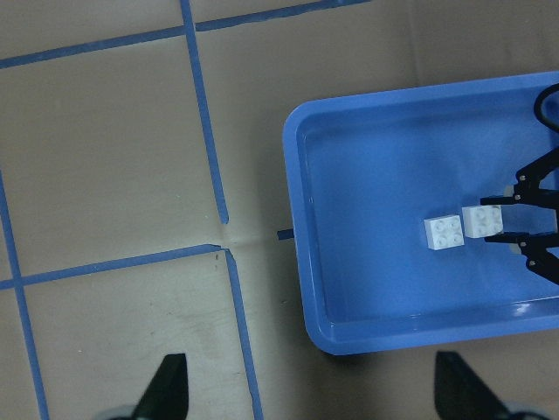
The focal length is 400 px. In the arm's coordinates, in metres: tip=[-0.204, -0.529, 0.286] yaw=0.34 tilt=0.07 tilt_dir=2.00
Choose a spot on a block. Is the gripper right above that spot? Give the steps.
Block: pixel (443, 231)
Where the gripper would land: (295, 258)
Error right in the image: about 0.157 m
Error up in the image: about 0.026 m
Image right, in the arm's axes = (cos(yaw), sin(yaw)) = (cos(0.34), sin(0.34)) = (0.943, 0.333)
Image up, in the arm's axes = (-sin(yaw), cos(yaw)) = (-0.333, 0.943)
Move = error right * image right + error up * image up = 0.157 * (0.943, 0.333) + 0.026 * (-0.333, 0.943) = (0.139, 0.077) m
Target = tip + move = (-0.204, -0.529) + (0.139, 0.077) = (-0.065, -0.452) m
Distance to move = sqrt(0.139^2 + 0.077^2) = 0.159 m
Lined up (within 0.02 m)? 0.159 >= 0.02, so no
